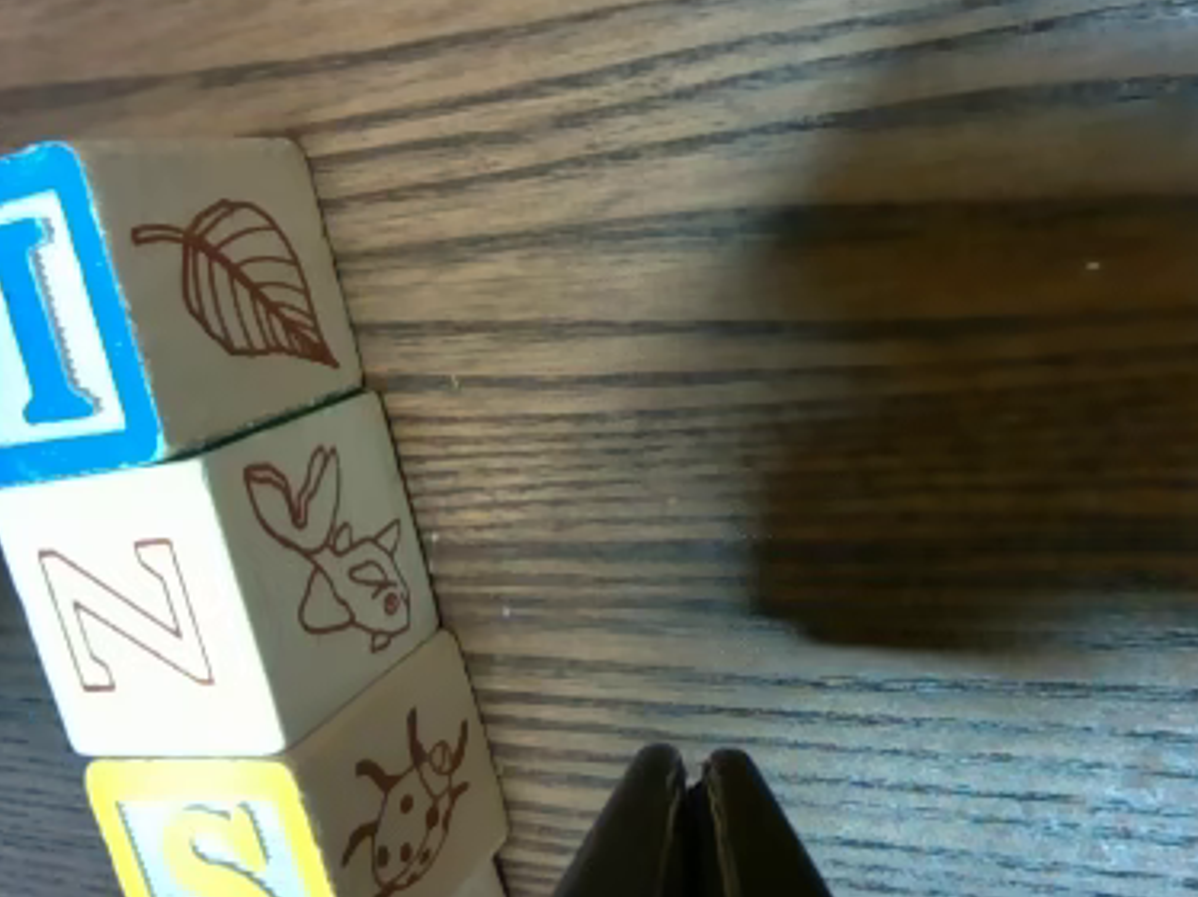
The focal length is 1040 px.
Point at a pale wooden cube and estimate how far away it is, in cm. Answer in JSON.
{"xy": [222, 584], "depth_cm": 9.8}
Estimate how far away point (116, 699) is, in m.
0.106
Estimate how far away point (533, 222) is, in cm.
11.0
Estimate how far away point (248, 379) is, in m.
0.105
